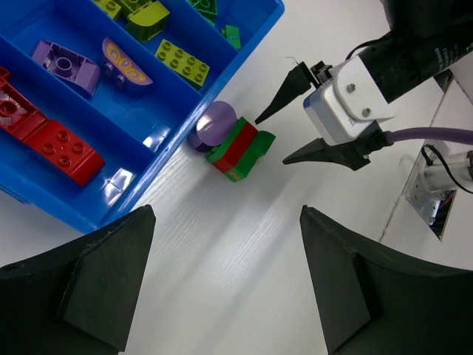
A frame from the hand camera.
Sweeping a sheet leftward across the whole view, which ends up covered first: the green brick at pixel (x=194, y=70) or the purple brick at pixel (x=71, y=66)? the green brick
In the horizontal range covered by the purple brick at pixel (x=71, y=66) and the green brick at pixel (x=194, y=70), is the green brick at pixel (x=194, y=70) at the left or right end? right
